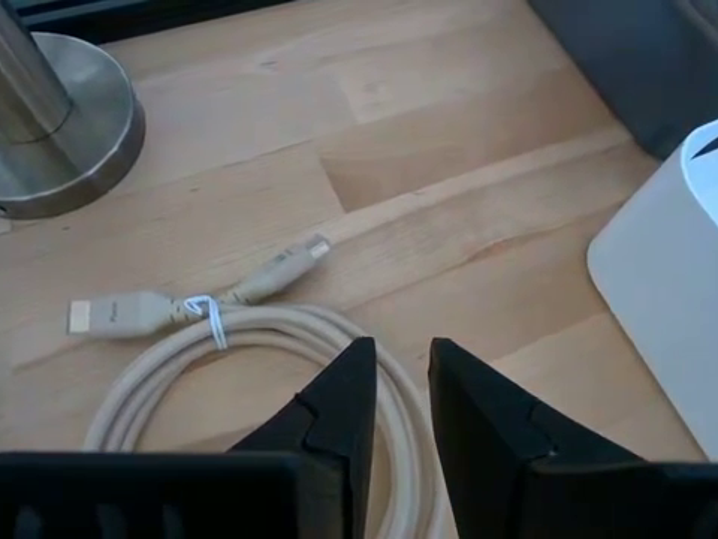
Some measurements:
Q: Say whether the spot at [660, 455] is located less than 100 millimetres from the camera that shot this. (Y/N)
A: N
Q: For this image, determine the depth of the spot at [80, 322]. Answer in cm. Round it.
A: The camera is 20 centimetres from the spot at [80, 322].
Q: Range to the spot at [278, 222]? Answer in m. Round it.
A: 0.24 metres or so.
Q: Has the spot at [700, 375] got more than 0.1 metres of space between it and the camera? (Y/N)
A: Y
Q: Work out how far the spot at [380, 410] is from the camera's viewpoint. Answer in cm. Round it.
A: The camera is 20 centimetres from the spot at [380, 410].
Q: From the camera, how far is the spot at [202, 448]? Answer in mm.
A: Depth: 198 millimetres.
